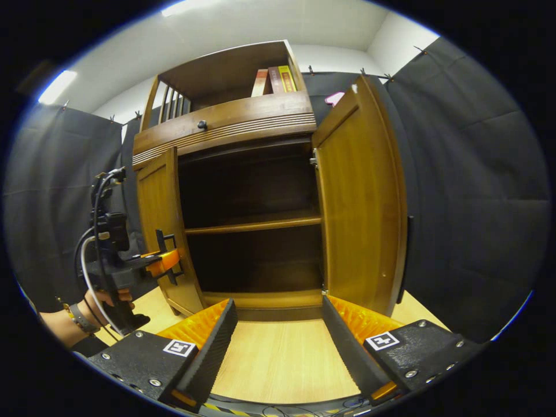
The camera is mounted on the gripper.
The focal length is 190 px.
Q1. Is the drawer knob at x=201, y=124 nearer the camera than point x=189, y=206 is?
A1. yes

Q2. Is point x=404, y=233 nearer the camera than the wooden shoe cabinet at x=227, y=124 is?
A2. yes

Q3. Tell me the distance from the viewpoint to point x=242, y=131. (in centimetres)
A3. Roughly 42.3 cm.

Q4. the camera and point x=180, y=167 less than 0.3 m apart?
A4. no

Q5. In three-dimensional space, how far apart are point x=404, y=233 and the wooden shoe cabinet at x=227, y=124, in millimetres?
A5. 466 mm or so.

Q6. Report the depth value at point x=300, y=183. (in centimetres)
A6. 82.0 cm.

